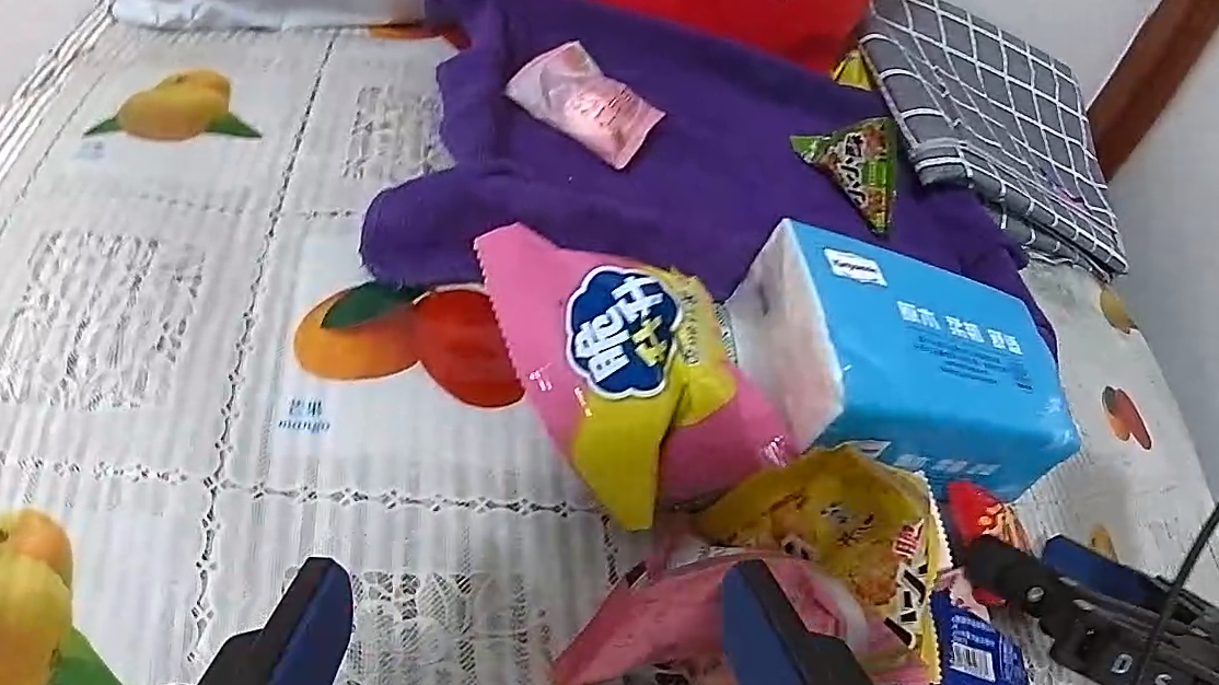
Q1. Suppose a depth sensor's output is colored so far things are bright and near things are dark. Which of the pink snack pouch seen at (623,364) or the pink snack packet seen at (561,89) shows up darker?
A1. the pink snack pouch

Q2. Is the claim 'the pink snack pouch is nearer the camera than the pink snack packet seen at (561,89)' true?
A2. yes

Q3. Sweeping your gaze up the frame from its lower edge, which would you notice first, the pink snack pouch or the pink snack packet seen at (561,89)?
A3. the pink snack pouch

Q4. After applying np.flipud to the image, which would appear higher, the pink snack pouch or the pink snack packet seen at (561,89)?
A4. the pink snack pouch

